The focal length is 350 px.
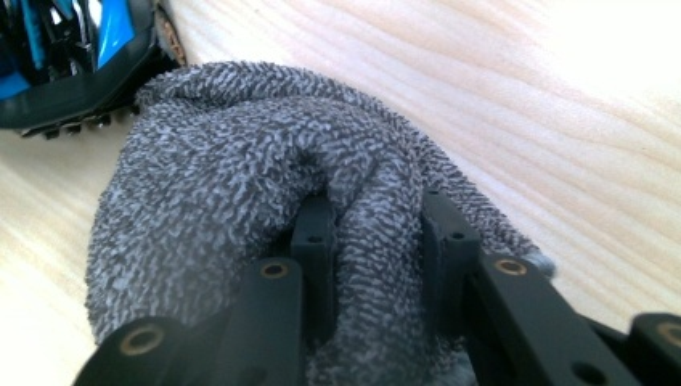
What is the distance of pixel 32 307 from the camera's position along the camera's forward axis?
0.384 feet

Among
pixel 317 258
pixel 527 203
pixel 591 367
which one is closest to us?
pixel 591 367

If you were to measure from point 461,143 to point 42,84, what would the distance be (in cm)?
13.6

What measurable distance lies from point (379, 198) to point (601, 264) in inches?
3.70

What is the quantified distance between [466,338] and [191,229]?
63 millimetres

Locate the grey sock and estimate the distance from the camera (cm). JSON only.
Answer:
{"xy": [241, 209], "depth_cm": 7.6}

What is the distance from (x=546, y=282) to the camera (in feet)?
0.208

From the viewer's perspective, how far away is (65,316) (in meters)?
0.117

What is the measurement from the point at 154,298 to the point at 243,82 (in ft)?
0.178

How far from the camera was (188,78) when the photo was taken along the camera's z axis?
8.7cm

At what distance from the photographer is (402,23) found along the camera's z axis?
0.140 m

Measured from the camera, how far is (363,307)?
0.073 m

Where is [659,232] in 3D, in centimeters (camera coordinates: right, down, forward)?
(11.3, 1.4, 12.3)

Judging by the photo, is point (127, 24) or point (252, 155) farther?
point (127, 24)

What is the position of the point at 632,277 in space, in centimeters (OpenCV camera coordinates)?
(10.1, 2.9, 12.0)

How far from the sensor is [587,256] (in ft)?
0.398

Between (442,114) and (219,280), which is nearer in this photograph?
(219,280)

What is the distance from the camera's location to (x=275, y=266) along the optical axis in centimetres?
6.9
